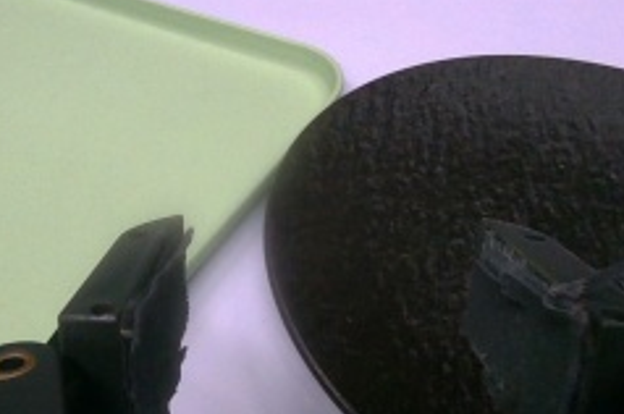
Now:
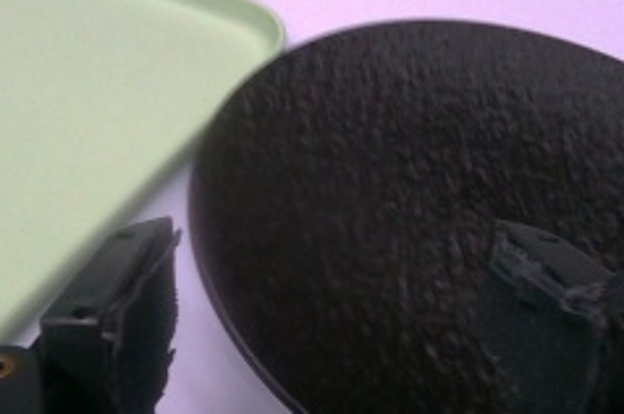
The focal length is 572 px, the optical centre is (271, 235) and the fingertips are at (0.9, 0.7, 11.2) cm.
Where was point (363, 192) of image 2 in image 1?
[430, 230]
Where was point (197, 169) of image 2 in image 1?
[269, 211]
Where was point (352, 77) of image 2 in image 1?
[412, 116]
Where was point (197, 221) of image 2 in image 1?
[273, 263]
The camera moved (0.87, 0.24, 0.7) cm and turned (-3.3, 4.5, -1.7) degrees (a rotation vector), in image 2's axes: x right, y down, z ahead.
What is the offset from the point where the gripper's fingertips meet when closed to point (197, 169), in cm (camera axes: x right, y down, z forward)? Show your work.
Match in image 1: (269, 211)
Lens distortion: small
Without the rotation = (269, 211) rotated by (3.3, -4.5, 1.7) degrees = (225, 177)
Disparity in x = 225 - 197 = 28 px
Pixels from centre = 225 - 271 = -46 px
Depth = (focal length · move right - pixels from centre · move ahead) / disparity = (572 · 0.87 - (-46) · 0.7) / 28 = (497.64 - (-32.2)) / 28 = 529.84 / 28 = 18.9 cm
Right of the camera = (x - centre x) · depth / focal length = (197 - 271) · 18.9 / 572 = -2.4 cm
Down from the camera = (y - centre y) · depth / focal length = (169 - 235) · 18.9 / 572 = -2.2 cm
From the fingertips = (right, down, depth) - fingertips = (-2.4, -2.2, 18.9) - (0.9, 0.7, 11.2) = (-3.3, -2.9, 7.7) cm
Is that point where the fingertips would close? no
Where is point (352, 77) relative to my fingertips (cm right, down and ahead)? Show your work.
Match in image 1: (412, 116)
Lens distortion: small
Without the rotation = (412, 116) rotated by (3.3, -4.5, 1.7) degrees = (371, 87)
Disparity in x = 371 - 352 = 19 px
Pixels from centre = 371 - 271 = 100 px
Depth = (focal length · move right - pixels from centre · move ahead) / disparity = (572 · 0.87 - 100 · 0.7) / 19 = (497.64 - 70) / 19 = 427.64 / 19 = 22.5 cm
Right of the camera = (x - centre x) · depth / focal length = (352 - 271) · 22.5 / 572 = 3.2 cm
Down from the camera = (y - centre y) · depth / focal length = (77 - 235) · 22.5 / 572 = -6.2 cm
From the fingertips = (right, down, depth) - fingertips = (3.2, -6.2, 22.5) - (0.9, 0.7, 11.2) = (2.3, -6.9, 11.3) cm
Is that point where the fingertips would close? no
